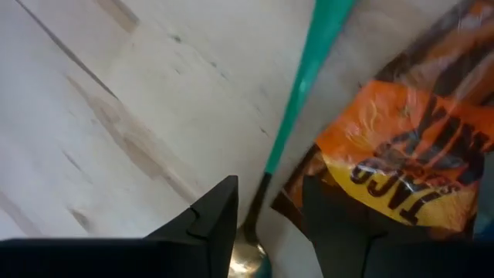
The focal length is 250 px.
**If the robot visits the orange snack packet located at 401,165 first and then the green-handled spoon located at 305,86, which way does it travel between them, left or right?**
left

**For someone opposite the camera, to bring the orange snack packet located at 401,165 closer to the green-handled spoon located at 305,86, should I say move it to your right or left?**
right

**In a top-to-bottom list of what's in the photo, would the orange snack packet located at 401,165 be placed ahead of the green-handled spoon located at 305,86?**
no

